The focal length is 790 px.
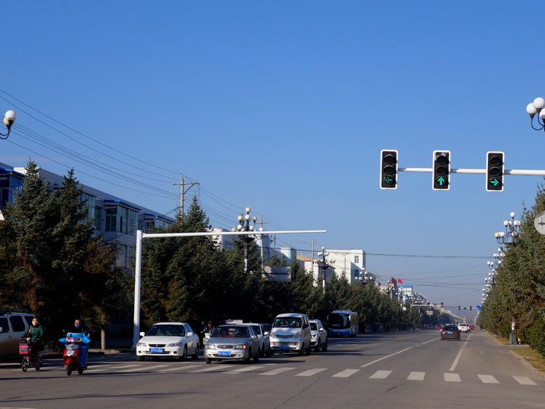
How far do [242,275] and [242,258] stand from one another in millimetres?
5776

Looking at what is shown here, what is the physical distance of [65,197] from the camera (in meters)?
36.0

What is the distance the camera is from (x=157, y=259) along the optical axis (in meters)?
44.8

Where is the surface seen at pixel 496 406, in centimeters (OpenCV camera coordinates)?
(447, 403, 1571)

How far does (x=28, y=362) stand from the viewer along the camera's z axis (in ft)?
79.2

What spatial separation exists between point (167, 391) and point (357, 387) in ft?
16.3

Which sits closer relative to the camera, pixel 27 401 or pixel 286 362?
pixel 27 401

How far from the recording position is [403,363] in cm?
3265

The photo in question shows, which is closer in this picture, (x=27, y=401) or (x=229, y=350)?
(x=27, y=401)

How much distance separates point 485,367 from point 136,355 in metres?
13.9

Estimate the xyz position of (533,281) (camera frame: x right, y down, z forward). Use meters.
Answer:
(10.37, 3.05, 31.28)

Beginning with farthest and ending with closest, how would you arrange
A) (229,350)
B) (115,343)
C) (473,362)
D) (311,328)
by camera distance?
(115,343)
(311,328)
(473,362)
(229,350)

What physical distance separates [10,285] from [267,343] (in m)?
11.1

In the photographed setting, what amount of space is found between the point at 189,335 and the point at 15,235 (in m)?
9.04

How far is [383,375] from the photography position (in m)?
24.6

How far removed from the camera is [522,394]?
736 inches

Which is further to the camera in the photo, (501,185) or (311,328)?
(311,328)

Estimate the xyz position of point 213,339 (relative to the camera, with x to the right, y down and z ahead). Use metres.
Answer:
(-2.23, 5.05, 29.56)

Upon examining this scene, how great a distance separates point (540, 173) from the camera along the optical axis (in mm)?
25155

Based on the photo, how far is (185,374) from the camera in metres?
24.0

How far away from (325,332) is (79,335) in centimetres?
2345

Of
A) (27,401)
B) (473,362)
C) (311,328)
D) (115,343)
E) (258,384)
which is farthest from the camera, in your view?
(115,343)

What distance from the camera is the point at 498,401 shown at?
16.7 meters
